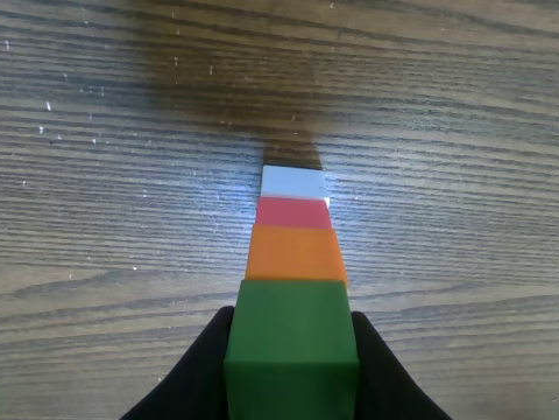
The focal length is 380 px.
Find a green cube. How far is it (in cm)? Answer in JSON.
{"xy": [292, 357], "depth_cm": 7.6}
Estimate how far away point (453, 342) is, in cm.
21.8
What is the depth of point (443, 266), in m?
0.191
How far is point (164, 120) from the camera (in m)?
0.151
